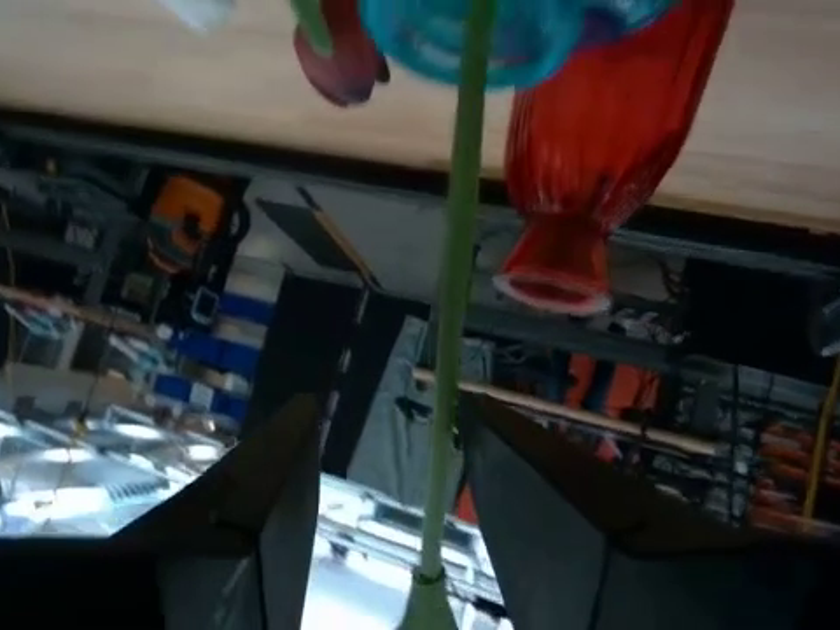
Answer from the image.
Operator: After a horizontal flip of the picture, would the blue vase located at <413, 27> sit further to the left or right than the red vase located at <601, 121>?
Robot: right
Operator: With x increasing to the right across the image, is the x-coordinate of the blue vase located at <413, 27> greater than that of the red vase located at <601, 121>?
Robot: no
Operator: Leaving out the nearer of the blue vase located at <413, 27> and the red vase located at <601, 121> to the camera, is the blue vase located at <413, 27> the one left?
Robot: no
